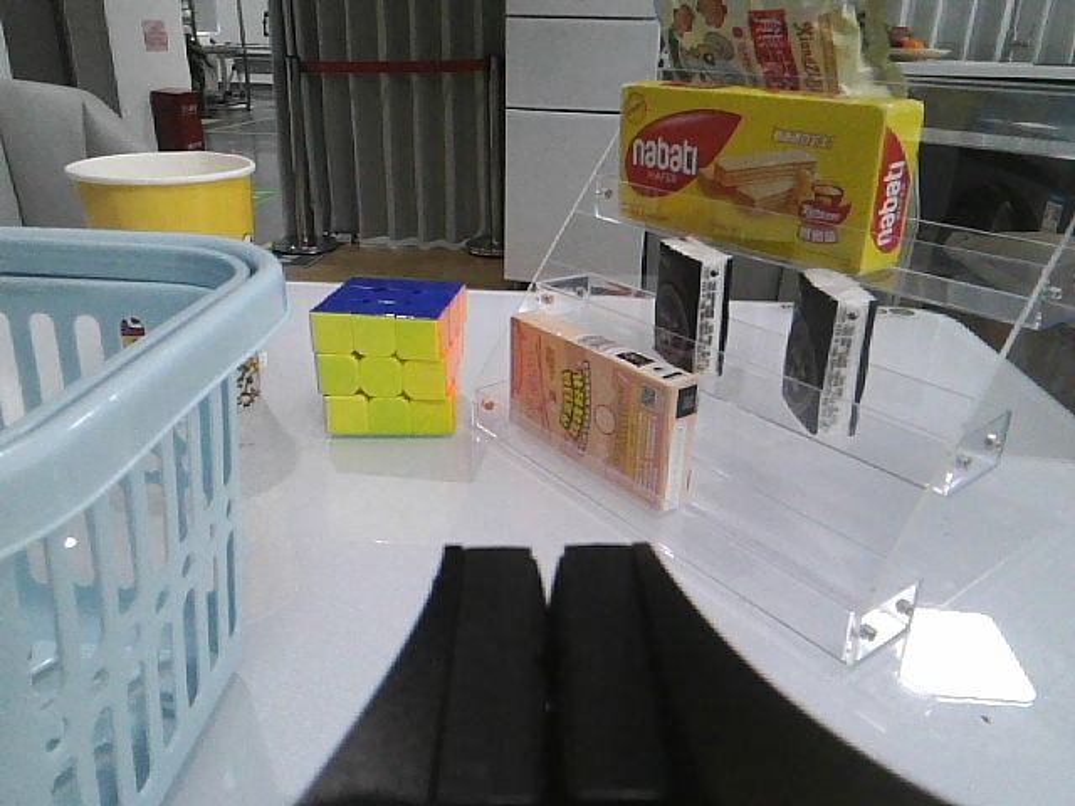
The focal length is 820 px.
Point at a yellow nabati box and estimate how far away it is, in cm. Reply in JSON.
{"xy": [800, 177], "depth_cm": 46.5}
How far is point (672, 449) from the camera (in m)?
0.475
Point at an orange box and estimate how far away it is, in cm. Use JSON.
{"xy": [598, 398], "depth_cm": 51.2}
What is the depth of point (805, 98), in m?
0.452
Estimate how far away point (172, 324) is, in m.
0.247
